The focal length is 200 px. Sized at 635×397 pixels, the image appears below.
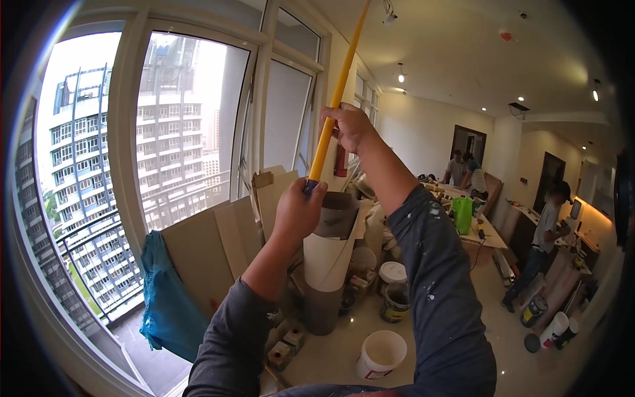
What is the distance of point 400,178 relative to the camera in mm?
306

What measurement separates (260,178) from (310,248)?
0.520m

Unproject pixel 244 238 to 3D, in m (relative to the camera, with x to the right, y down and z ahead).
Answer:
(-0.442, 0.219, 1.087)

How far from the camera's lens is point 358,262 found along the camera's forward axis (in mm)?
1961

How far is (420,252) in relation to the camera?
0.900 feet

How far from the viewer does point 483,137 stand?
3.795 metres

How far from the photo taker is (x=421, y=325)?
20.9 centimetres

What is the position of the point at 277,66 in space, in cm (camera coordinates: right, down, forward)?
(-36.4, -109.9, 137.8)

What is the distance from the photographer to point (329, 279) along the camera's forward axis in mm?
1184

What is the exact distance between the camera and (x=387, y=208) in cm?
32.9

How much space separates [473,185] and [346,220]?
10.194 ft

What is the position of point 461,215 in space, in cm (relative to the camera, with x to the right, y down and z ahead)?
(123.8, 13.2, 148.9)

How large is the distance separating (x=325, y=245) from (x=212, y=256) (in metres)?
0.610

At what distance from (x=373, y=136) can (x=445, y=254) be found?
22.6 centimetres

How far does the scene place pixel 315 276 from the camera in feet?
3.933

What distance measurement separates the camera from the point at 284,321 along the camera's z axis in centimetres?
131.1

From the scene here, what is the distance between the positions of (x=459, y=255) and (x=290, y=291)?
1488 millimetres

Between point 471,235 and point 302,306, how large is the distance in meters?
1.615
